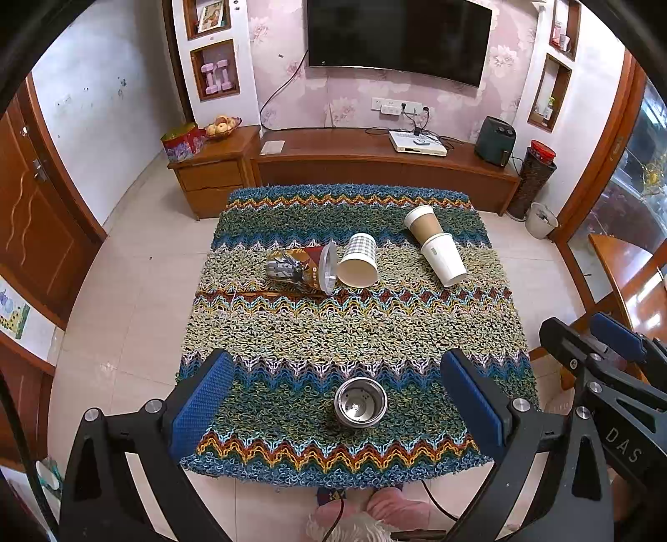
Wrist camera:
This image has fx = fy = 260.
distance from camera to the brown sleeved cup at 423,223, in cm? ~48.2 cm
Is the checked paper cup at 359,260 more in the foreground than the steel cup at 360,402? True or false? False
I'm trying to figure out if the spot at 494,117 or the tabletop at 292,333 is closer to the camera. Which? The tabletop at 292,333
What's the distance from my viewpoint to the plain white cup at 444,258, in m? ~0.434 m
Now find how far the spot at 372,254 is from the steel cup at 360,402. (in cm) ~24.2 cm
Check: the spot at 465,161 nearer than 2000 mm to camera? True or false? True
